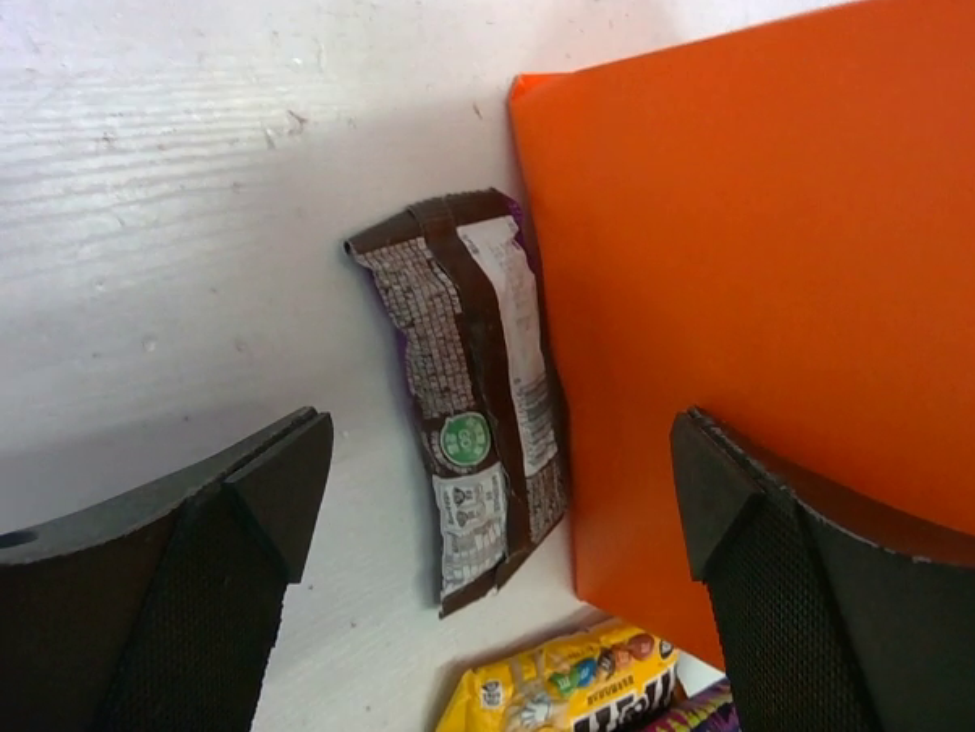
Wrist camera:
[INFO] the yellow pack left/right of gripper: right
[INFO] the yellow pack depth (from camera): 25.0 cm
